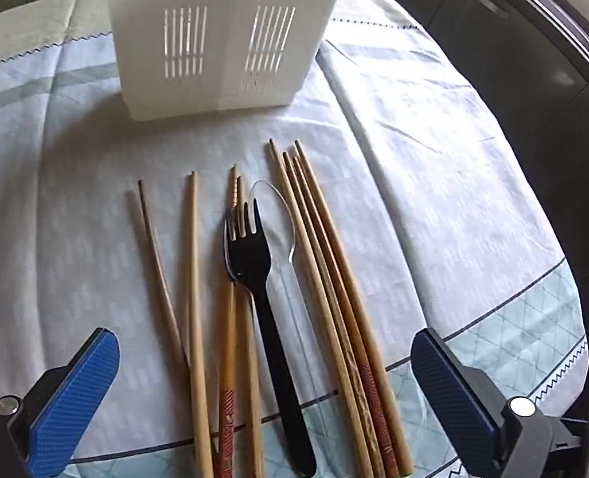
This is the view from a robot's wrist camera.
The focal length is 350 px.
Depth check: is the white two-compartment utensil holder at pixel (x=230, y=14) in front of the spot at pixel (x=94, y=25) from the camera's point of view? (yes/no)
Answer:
Yes.
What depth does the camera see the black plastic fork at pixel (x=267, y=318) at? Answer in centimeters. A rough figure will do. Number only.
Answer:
19
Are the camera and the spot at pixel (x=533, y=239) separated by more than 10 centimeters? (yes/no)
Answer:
Yes.
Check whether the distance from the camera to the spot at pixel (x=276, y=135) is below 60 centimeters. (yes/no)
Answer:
Yes.
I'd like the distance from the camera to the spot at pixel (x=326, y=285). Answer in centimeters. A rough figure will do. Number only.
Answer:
21
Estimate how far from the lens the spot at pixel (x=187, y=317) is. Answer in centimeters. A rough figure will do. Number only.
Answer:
19
